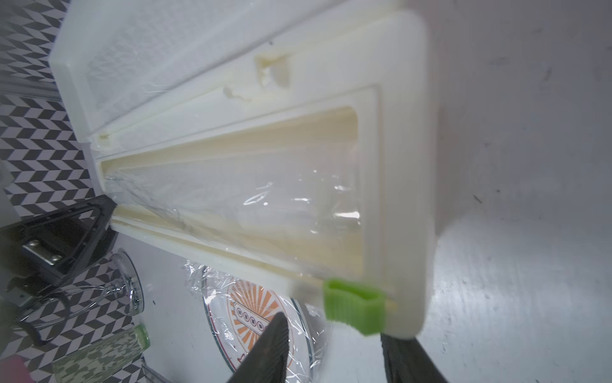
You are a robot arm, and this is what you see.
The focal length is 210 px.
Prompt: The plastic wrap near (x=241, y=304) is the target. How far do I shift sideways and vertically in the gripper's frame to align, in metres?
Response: To center the plastic wrap near (x=241, y=304) on the tool axis, the gripper moves 0.087 metres left and 0.131 metres down.

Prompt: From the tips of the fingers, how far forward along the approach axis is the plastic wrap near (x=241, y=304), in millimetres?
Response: Roughly 109 millimetres.

